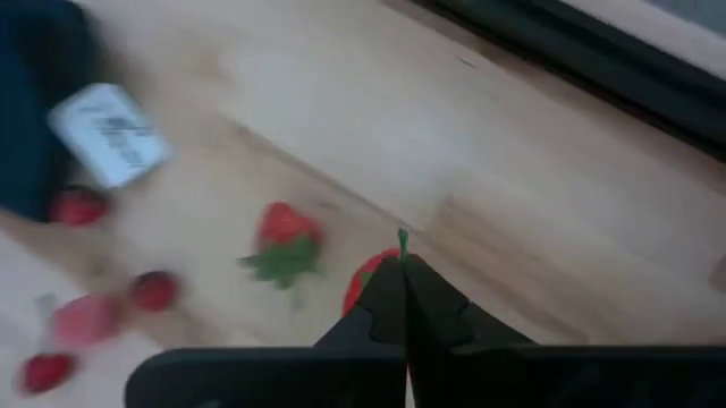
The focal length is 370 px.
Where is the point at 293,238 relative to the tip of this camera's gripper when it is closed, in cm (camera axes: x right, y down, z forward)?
(-4.1, -0.4, 4.9)

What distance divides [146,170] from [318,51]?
0.377ft

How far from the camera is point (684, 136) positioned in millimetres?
159

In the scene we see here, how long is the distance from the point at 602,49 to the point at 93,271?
28.0cm

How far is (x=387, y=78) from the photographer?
0.594 feet

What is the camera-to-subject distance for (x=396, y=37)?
0.18 m

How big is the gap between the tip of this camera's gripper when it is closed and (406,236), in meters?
0.07

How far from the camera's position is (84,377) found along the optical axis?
0.21 metres

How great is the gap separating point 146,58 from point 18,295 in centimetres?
16.1

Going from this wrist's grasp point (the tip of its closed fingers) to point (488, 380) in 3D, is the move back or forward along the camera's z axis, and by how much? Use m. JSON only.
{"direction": "back", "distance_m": 0.061}

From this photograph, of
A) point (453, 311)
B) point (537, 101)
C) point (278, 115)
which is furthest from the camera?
point (278, 115)

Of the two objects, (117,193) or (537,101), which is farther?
(117,193)

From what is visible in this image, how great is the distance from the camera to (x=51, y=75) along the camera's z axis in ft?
0.60

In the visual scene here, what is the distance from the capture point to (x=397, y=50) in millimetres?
180

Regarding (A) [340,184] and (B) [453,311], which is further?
(A) [340,184]

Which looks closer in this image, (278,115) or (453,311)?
(453,311)

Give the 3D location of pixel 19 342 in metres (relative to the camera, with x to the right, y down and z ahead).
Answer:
(-0.206, 0.082, 0.218)

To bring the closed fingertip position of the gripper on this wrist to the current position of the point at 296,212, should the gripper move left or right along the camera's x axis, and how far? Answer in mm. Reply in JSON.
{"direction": "left", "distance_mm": 42}

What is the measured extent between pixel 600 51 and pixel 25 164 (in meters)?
0.28

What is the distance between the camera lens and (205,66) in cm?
19.7

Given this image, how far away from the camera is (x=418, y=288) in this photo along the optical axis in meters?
0.08

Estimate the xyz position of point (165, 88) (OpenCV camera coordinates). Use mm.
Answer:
(-110, -64, 201)

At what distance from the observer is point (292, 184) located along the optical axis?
190mm

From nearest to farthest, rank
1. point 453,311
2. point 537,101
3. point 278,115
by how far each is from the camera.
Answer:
point 453,311 < point 537,101 < point 278,115

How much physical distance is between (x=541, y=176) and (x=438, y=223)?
0.171ft

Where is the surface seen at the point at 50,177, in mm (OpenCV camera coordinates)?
(-169, -15, 196)

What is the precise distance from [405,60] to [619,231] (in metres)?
0.13
